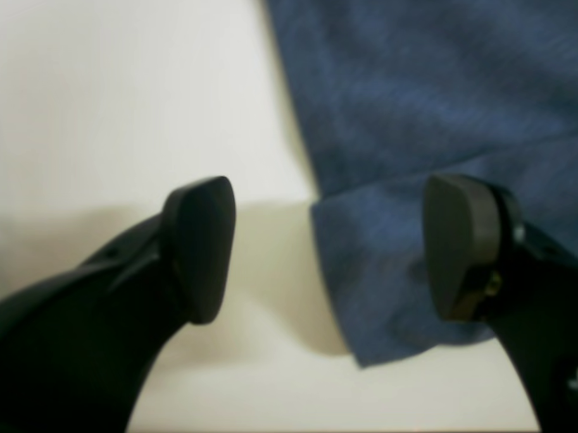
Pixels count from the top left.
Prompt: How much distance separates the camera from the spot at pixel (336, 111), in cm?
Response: 18 cm.

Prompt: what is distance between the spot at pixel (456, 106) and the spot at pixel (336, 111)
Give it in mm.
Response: 60 mm.

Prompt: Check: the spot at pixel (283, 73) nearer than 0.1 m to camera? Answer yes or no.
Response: No.

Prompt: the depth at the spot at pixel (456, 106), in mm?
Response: 157 mm.

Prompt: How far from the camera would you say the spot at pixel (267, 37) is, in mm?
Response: 192 mm.

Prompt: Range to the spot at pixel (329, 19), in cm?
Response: 18 cm.

